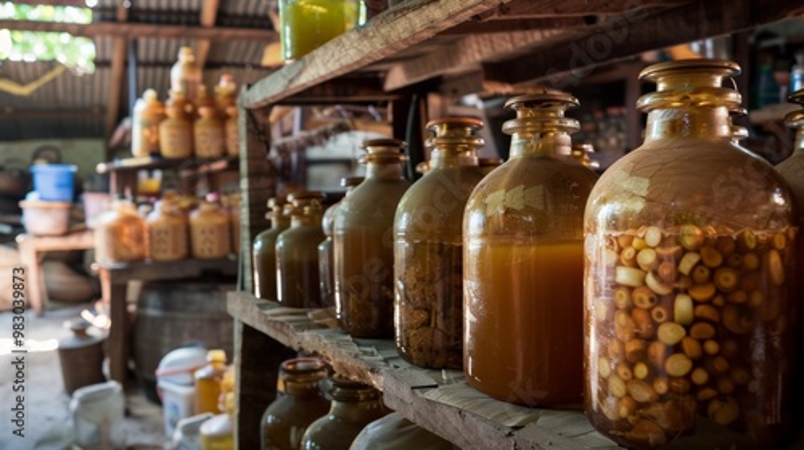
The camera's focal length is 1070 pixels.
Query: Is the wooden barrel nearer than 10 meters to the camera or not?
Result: Yes.
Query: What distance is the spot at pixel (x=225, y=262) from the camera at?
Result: 4.73 meters.
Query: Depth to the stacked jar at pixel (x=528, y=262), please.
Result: 1.30 meters.
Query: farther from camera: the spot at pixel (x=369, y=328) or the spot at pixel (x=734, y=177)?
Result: The spot at pixel (x=369, y=328).
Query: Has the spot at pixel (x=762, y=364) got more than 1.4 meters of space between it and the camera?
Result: No.
